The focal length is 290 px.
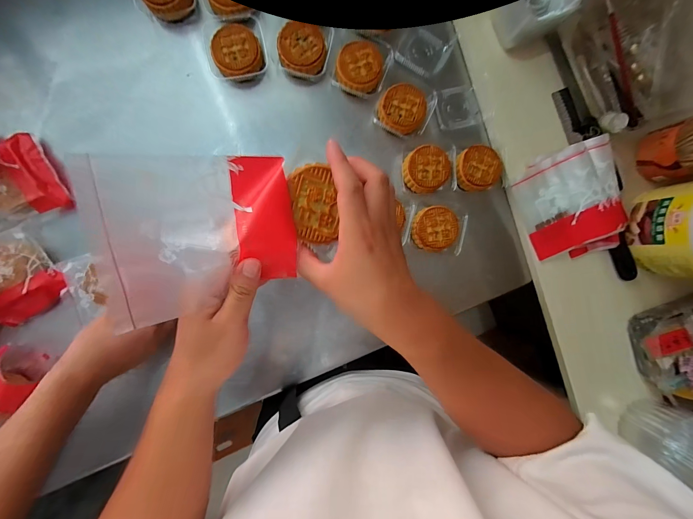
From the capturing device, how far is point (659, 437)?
0.430 meters

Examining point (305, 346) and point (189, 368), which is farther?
point (305, 346)

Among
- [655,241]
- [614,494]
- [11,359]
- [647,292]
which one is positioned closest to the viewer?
[614,494]

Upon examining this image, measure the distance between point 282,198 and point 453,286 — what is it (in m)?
0.347

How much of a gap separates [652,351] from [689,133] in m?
0.324

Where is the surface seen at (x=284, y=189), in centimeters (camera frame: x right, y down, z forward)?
(-4.9, -5.6, 23.4)

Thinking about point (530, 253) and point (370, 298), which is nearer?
point (370, 298)

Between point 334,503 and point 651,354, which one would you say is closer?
point 334,503

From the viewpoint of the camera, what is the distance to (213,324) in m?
0.212

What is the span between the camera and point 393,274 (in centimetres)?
22.4

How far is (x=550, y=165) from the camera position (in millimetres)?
443

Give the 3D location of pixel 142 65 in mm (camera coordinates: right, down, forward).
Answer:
(-304, -289, 439)

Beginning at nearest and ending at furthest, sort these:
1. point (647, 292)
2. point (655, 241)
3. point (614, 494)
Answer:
point (614, 494)
point (655, 241)
point (647, 292)

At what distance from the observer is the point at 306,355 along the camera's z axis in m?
0.467

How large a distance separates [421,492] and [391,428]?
82 mm

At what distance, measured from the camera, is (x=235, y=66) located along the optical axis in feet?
1.359

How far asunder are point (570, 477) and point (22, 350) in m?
0.634

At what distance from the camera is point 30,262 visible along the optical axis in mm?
384

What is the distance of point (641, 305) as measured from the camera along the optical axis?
0.483 m

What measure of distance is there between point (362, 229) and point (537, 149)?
1.297ft

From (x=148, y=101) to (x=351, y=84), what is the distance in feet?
0.988

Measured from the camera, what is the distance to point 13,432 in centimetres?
28.2

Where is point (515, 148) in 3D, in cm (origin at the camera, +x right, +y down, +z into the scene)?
(25.9, -17.1, 45.2)
